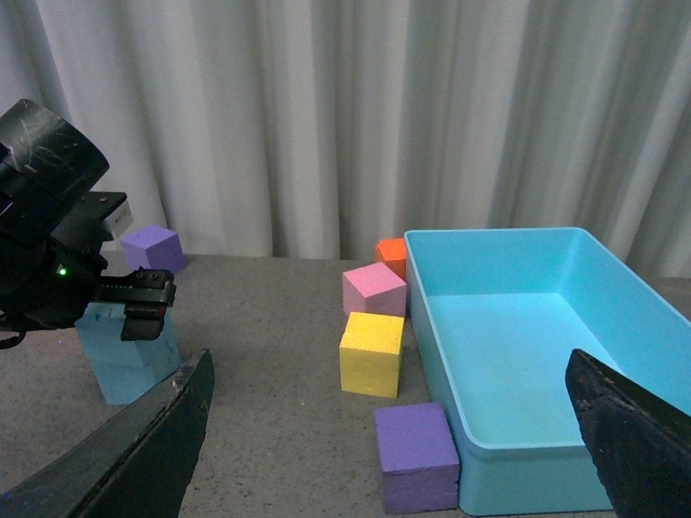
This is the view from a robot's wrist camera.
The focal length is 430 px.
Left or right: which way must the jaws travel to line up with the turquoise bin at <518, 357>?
right
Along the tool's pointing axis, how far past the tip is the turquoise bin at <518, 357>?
29.9 centimetres
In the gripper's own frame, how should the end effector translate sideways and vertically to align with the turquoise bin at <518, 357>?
right: 19.0 centimetres / down: 27.2 centimetres
